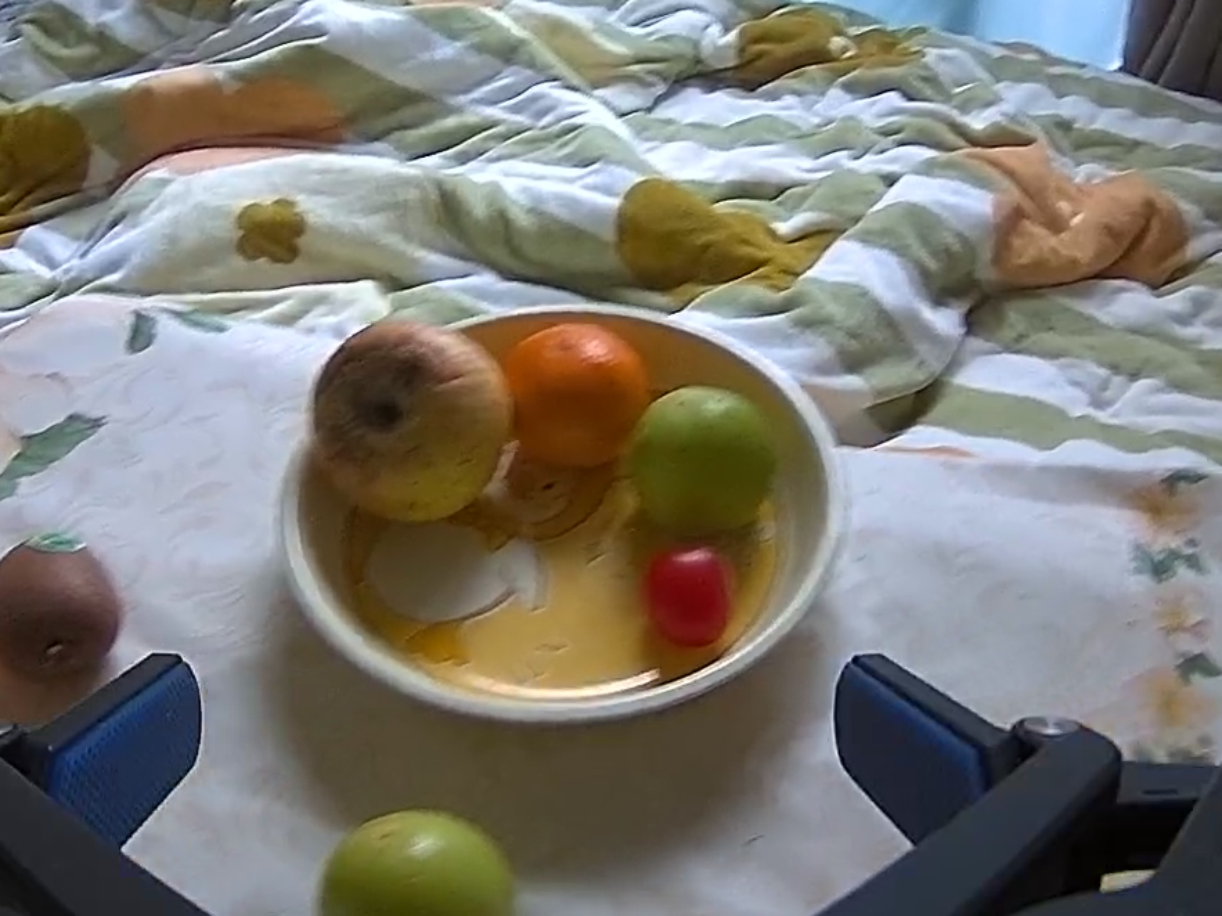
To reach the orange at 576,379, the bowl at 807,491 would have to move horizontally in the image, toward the left.
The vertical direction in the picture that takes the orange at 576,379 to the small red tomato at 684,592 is down.
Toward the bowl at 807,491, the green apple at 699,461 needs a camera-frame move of 4cm to the right, 1cm down and 1cm forward.
